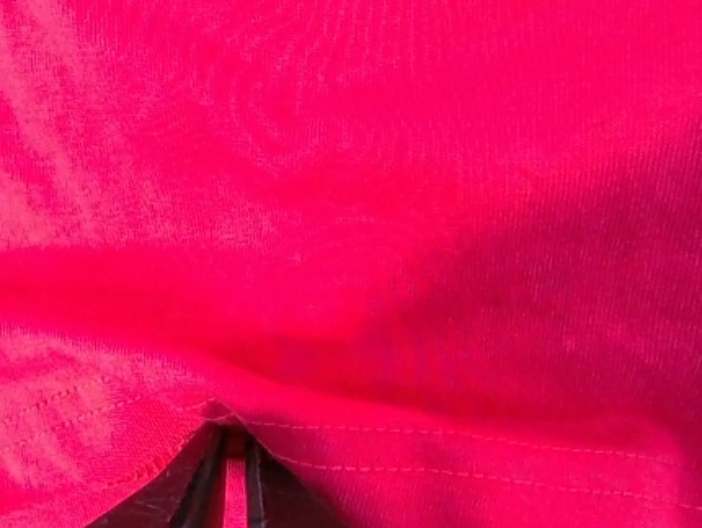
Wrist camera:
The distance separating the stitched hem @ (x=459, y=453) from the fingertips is 0.050 metres.
